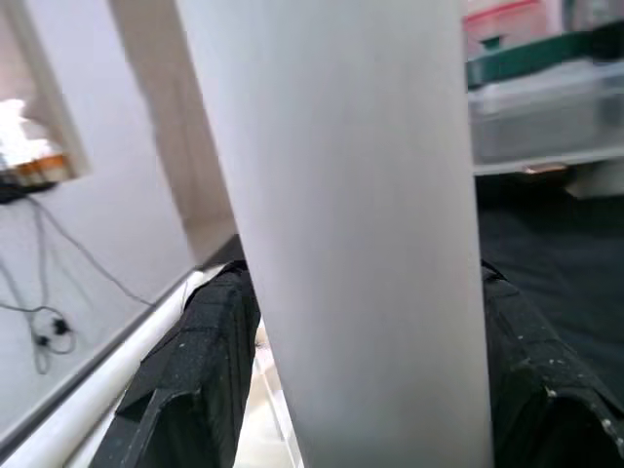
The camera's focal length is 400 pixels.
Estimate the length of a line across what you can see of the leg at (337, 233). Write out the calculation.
Physical size ≈ 3.7 cm
Edge pixels: (242, 240), (477, 223)
Size in pixels = sqrt((477 - 242)^2 + (240 - 223)^2) = 236 px
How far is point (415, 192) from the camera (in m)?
0.056
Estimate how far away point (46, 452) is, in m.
0.333
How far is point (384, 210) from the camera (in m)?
0.056
